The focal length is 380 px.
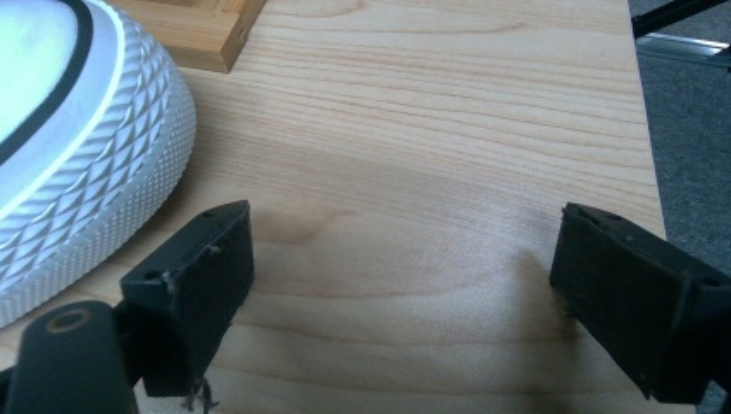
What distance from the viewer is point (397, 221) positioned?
111 millimetres

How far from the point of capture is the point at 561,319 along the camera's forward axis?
0.320 ft

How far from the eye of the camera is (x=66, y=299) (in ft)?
0.32

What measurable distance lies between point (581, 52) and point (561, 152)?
50 mm

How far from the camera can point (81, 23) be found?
8.3 centimetres

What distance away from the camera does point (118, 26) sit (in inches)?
3.42

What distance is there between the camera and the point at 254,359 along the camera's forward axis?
0.09 m

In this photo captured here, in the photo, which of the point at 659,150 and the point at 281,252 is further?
the point at 659,150

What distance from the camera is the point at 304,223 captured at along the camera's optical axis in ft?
0.36

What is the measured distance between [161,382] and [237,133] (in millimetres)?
82

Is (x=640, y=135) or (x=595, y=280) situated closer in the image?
(x=595, y=280)

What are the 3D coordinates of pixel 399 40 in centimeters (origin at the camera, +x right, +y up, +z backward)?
(1.4, 6.5, -14.5)

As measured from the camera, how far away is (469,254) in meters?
0.11

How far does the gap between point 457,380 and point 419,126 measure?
0.08 meters

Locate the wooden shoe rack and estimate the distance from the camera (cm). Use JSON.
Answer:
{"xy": [202, 30], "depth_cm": 13.4}

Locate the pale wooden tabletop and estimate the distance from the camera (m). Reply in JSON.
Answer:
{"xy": [449, 130], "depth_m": 0.125}

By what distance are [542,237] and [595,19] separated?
10.2 cm

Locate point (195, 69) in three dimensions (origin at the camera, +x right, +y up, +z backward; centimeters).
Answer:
(-6.3, 5.2, -13.9)

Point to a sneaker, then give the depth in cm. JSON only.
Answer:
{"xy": [95, 164], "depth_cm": 7.8}

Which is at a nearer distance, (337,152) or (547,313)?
(547,313)
